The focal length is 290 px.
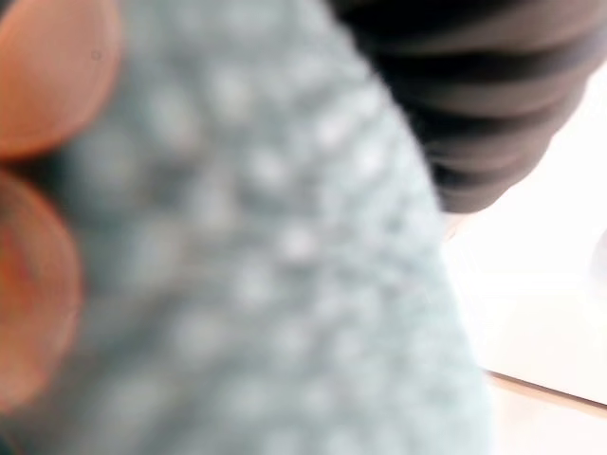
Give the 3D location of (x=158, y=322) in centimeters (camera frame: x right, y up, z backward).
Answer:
(-2.2, -1.2, -4.1)

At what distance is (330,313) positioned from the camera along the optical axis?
5.4cm

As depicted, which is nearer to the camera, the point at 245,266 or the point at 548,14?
the point at 245,266

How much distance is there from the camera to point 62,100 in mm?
39

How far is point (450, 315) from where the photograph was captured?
0.202 feet

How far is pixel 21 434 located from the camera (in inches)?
1.59

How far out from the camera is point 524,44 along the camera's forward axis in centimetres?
8.1

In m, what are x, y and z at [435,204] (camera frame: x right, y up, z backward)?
(0.031, 0.008, -0.071)

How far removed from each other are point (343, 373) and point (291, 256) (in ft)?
0.10

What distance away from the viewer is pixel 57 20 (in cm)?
4.1

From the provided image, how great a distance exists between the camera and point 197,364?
42 mm

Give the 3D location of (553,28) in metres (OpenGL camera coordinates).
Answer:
(0.068, 0.058, -0.079)

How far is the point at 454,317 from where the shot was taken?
0.06 m

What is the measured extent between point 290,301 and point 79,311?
31 mm

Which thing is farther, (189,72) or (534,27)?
(534,27)

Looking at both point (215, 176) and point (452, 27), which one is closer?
point (215, 176)

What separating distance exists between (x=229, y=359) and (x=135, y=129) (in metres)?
0.04

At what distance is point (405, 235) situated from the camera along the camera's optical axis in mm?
59

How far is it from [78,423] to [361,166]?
5.9cm
